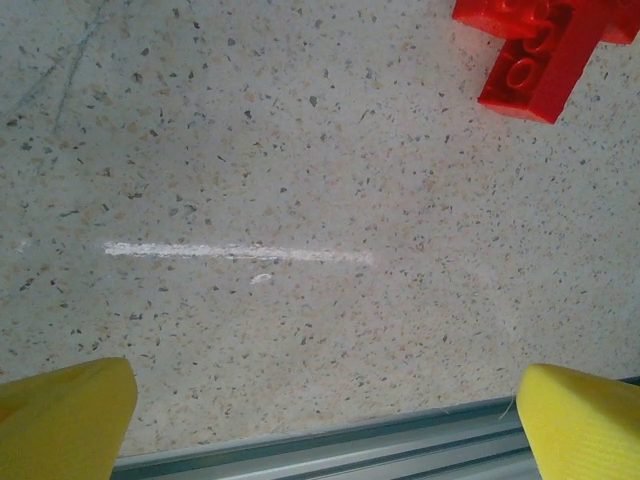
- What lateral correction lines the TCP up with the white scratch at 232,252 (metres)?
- 0.043m left.
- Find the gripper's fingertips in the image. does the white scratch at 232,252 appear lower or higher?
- Higher.
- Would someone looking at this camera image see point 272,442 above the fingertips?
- No.
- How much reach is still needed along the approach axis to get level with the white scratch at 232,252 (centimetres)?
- 8.7cm.
